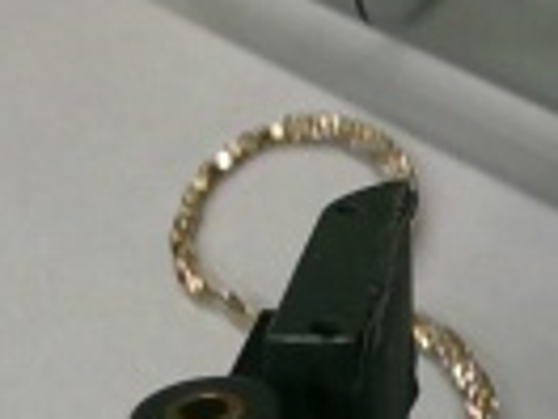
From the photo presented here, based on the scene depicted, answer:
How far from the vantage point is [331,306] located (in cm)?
7.3

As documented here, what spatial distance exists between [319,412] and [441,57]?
0.355ft

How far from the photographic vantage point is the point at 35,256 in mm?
175

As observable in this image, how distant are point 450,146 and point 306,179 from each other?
27 mm

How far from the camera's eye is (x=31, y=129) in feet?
0.635

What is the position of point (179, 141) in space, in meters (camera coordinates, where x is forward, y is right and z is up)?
(0.182, -0.018, 0.013)

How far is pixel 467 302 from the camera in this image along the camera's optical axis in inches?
5.76

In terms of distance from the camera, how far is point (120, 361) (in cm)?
15.8

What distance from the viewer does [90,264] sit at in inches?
6.71

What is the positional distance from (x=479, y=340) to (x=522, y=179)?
31 mm

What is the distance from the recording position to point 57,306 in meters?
0.167

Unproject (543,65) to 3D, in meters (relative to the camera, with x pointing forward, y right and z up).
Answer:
(0.142, 0.042, 0.023)

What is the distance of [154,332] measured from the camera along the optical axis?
15.9cm

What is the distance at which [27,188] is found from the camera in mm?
184

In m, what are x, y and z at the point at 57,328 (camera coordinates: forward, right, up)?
(0.165, -0.035, -0.020)

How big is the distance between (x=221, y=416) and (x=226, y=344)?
0.085 meters
